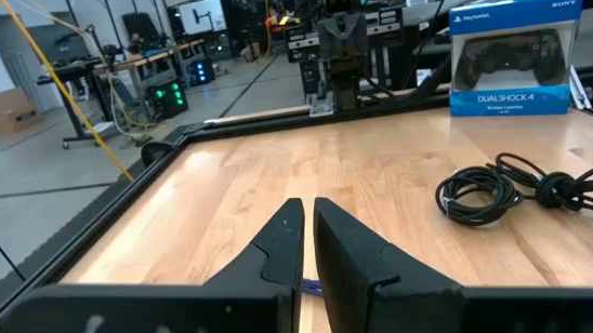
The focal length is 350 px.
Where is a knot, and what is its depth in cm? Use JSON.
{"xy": [556, 195], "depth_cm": 34.3}
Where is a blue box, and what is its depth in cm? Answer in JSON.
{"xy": [513, 34], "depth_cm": 55.7}
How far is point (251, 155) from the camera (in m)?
0.667
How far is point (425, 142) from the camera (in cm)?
56.3
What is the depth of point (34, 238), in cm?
236.9
